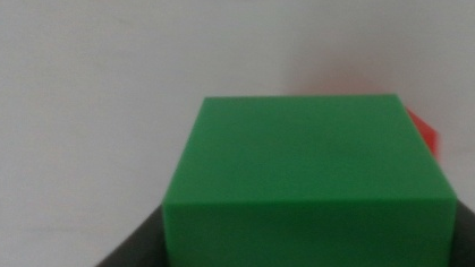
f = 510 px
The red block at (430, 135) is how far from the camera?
0.213 m
